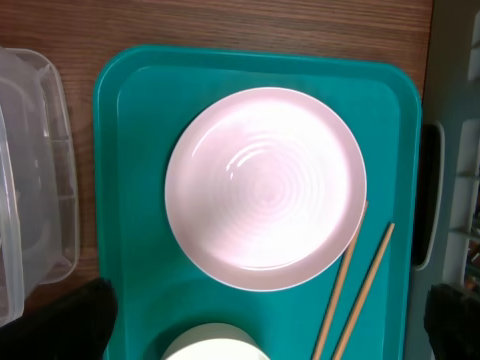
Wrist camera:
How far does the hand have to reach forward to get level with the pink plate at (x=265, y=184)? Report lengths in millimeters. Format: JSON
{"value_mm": 205}
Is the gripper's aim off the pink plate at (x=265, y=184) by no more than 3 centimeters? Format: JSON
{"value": false}
